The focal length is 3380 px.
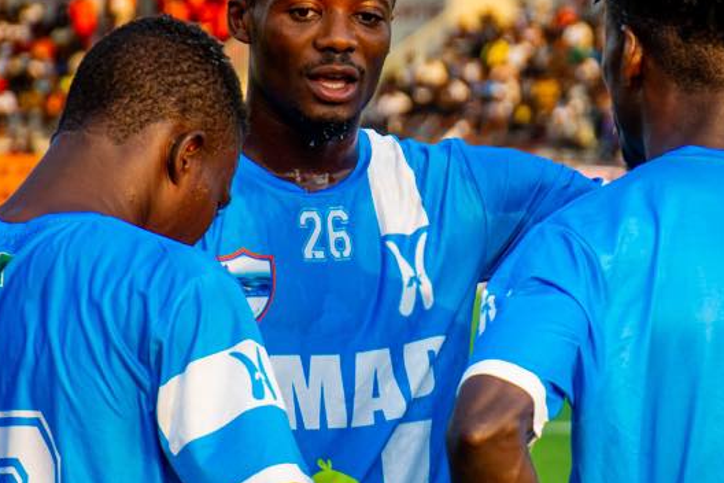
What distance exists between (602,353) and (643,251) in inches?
6.5

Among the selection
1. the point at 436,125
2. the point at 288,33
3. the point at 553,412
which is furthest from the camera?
the point at 436,125

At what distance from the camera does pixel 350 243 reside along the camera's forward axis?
7255mm

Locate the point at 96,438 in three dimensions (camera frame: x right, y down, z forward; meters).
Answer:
(-0.39, 0.29, 4.99)

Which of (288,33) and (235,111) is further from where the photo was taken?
(288,33)

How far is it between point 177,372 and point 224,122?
844 millimetres

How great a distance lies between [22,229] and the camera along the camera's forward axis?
5227 mm

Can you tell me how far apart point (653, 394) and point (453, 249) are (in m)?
2.42

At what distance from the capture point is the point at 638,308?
5.05m

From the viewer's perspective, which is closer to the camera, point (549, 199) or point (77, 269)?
point (77, 269)

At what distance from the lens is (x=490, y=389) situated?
4880 millimetres

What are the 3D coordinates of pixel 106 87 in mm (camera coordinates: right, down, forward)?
(-420, -253, 5568)

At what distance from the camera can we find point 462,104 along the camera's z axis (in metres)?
68.4

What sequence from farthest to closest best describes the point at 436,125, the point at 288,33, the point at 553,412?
1. the point at 436,125
2. the point at 288,33
3. the point at 553,412

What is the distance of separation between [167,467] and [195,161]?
660mm

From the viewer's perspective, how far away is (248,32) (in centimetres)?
750

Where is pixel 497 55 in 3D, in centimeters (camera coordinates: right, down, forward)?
(288, -396, 7195)

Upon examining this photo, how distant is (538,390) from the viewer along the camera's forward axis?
16.0 ft

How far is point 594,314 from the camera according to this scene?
5026 mm

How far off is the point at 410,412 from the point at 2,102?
225ft

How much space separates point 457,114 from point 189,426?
6343cm

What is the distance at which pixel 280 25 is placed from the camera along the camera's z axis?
287 inches

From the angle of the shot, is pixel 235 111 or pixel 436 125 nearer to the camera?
pixel 235 111
